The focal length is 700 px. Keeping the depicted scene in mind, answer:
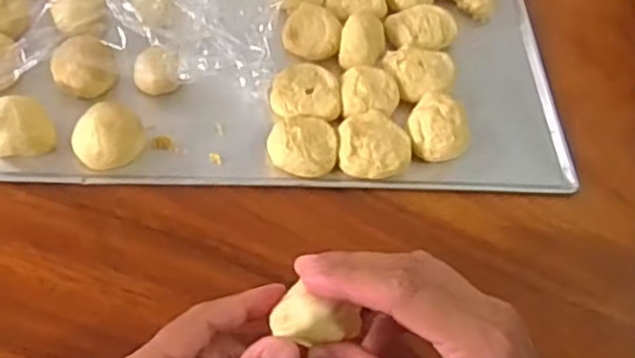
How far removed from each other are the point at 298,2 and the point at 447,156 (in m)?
0.168

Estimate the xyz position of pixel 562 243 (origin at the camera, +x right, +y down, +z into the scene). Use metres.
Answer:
(0.161, 0.042, 0.480)

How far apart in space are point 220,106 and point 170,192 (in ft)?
0.258

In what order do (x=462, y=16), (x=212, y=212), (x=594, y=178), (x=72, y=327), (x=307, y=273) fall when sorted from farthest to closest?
(x=462, y=16)
(x=594, y=178)
(x=212, y=212)
(x=72, y=327)
(x=307, y=273)

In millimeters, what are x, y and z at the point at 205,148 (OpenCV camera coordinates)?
(-77, -21, 476)

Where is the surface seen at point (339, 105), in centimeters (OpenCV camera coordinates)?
(1.5, -5.1, 49.6)

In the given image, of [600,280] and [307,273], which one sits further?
[600,280]

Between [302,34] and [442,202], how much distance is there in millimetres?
161

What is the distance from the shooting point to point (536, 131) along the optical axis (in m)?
0.532

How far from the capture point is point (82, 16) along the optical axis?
483mm

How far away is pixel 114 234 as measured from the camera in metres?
0.435

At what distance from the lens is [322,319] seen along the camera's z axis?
33.6cm

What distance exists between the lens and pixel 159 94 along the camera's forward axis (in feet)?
1.594

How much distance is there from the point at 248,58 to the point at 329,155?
0.091 metres

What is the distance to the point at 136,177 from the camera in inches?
17.95

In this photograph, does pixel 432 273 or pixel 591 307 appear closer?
pixel 432 273

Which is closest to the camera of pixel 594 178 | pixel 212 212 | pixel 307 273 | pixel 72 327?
pixel 307 273

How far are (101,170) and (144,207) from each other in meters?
0.037

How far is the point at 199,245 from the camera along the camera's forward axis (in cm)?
44.2

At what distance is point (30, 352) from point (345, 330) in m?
0.184

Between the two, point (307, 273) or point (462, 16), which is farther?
point (462, 16)

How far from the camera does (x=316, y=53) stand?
0.525m

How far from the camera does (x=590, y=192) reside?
0.504 meters
